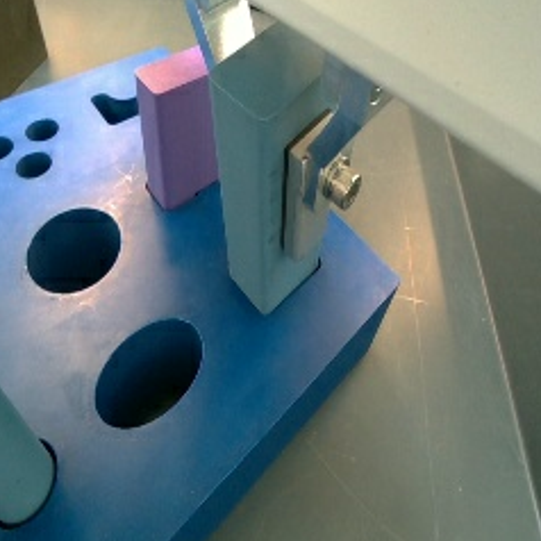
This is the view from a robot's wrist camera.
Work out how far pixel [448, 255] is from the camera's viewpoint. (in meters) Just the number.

0.273

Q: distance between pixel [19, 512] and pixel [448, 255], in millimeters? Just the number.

281

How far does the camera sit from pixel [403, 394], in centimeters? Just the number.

20.9

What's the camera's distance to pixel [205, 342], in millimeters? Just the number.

165

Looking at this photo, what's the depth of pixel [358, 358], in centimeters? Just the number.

20.9

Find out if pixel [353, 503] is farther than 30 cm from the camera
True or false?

False.

